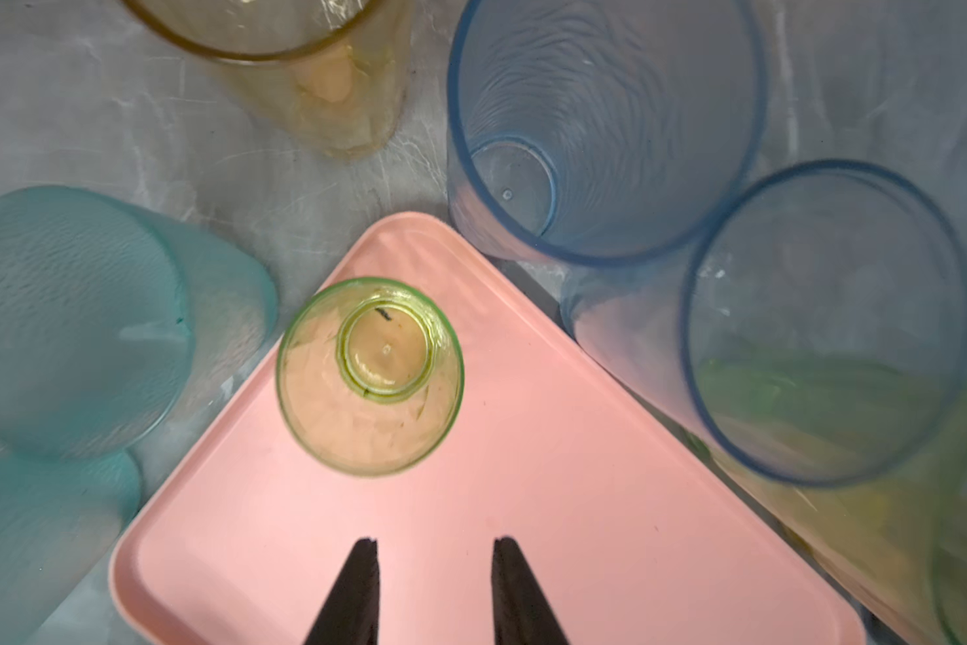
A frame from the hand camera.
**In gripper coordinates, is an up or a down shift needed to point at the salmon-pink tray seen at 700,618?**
down

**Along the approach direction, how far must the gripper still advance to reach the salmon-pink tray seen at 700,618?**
about 4.0 in

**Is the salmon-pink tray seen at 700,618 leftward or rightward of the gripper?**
right

